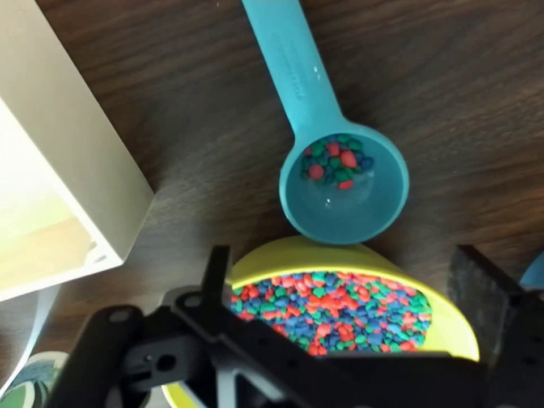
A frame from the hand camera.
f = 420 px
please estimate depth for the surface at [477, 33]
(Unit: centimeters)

about 19.3 centimeters

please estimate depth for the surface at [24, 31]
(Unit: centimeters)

about 17.3 centimeters

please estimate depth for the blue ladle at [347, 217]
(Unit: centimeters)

about 22.2 centimeters

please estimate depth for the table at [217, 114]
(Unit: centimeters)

about 21.6 centimeters

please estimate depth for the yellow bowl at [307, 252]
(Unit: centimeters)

about 21.1 centimeters

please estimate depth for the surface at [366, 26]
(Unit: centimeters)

about 19.2 centimeters

